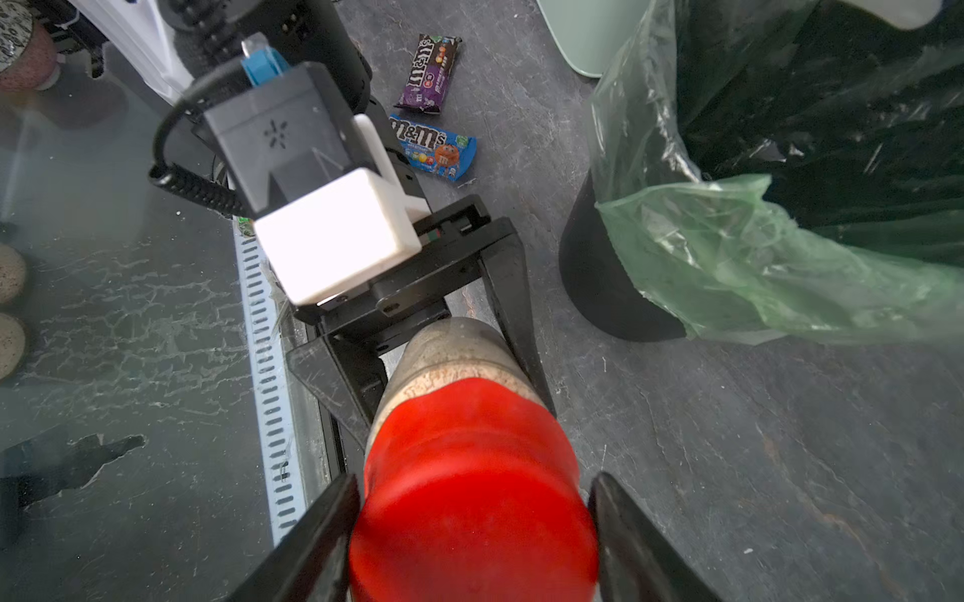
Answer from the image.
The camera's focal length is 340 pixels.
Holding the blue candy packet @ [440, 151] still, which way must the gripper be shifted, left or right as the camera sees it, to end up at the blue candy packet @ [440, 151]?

left

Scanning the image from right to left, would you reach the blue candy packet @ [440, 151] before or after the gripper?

after

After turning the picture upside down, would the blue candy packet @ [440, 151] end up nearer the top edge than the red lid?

no

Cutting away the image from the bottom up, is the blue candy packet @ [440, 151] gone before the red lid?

no

